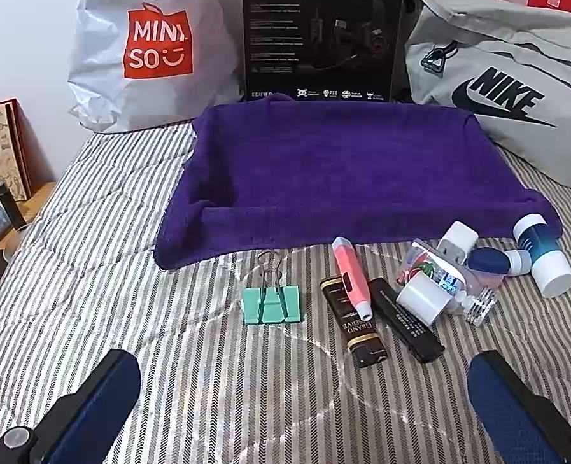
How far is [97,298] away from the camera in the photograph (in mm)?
303

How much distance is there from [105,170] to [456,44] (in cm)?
48.7

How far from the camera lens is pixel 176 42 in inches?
15.84

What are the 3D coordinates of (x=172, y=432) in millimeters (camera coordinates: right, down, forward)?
(-75, 128, 221)

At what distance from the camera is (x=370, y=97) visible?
1.762 feet

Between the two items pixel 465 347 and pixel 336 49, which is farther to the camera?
pixel 336 49

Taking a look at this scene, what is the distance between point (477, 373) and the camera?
9.9 cm

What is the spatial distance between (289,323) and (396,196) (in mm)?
180

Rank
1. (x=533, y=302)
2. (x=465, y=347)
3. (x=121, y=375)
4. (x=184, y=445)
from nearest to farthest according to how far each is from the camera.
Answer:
(x=121, y=375) < (x=184, y=445) < (x=465, y=347) < (x=533, y=302)

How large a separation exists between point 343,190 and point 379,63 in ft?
0.764

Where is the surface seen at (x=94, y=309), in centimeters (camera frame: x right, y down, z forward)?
(-16.0, 6.3, 29.4)

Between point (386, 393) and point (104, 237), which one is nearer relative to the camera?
point (386, 393)

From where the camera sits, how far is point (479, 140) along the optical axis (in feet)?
1.392

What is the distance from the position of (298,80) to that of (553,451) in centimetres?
53.2

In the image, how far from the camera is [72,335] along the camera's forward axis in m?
0.275

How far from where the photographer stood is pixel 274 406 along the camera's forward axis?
9.22 inches

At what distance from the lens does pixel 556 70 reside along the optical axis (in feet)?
1.199
